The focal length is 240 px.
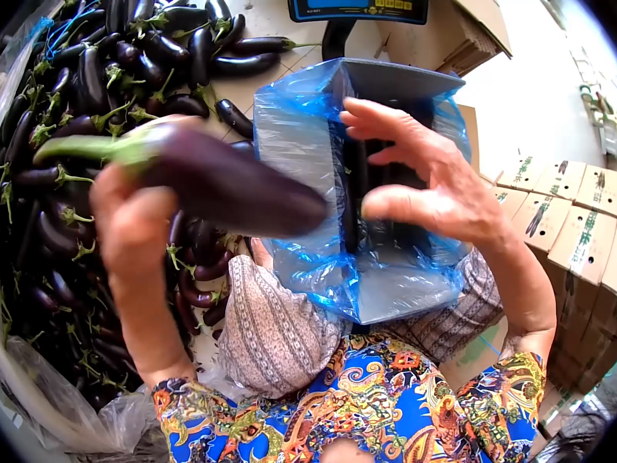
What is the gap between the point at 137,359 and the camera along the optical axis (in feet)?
0.723

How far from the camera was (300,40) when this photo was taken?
2.341 ft

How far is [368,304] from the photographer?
302 millimetres

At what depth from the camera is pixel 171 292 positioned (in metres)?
0.621

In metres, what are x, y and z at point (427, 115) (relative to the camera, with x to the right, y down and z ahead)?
(0.199, -0.193, 0.323)

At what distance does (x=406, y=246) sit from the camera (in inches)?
17.72

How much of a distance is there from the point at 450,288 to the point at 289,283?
238mm

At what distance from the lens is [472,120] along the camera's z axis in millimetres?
309

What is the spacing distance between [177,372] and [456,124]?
57.8 centimetres

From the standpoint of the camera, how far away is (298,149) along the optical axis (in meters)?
0.293

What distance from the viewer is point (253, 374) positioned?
196mm

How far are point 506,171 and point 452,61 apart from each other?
0.662 metres

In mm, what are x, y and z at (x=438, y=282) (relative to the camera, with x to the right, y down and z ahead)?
(199, 77, 318)

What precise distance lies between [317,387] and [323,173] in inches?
11.42

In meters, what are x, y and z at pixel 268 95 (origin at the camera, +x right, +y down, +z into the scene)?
(-0.051, -0.175, 0.265)

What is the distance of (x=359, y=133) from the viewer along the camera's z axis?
20.7cm

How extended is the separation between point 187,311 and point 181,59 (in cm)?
69.7
